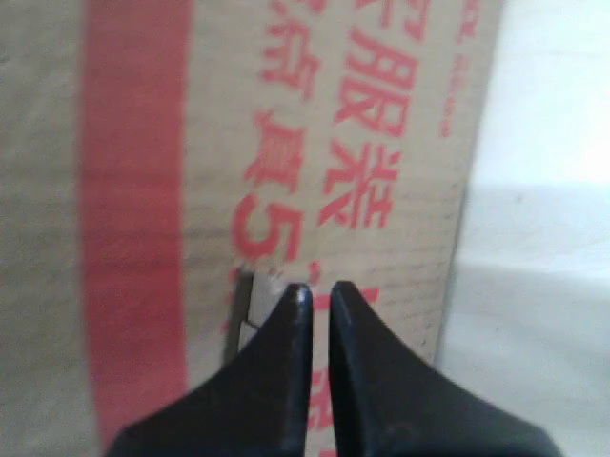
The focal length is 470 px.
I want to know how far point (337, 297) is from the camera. ~106 mm.
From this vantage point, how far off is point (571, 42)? ~172 mm.
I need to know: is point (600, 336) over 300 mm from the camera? No.
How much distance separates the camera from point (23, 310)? ~101 mm.
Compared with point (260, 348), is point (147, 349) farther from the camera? Yes.
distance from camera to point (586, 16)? ~169 mm.
